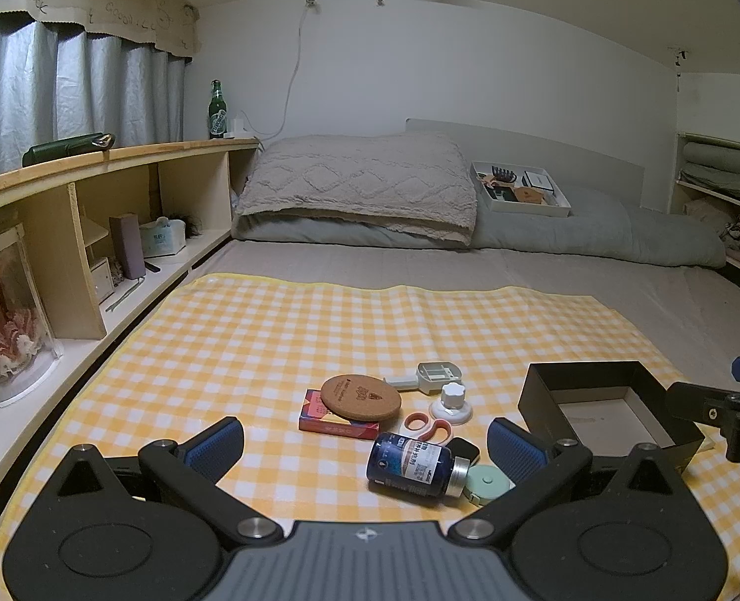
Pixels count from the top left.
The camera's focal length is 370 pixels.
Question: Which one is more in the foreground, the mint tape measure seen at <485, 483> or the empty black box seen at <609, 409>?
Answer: mint tape measure

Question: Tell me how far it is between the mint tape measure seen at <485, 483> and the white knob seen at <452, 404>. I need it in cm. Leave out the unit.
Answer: 16.0

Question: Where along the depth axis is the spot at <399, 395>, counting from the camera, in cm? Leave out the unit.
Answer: 47.4

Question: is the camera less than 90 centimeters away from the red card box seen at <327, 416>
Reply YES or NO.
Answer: YES

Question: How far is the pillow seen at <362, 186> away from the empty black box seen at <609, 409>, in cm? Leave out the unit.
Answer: 92.0

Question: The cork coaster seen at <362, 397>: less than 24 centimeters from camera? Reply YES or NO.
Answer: NO

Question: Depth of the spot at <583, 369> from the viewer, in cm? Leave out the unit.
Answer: 46.7

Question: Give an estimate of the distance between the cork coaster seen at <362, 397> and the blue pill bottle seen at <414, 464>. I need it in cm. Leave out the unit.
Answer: 14.3

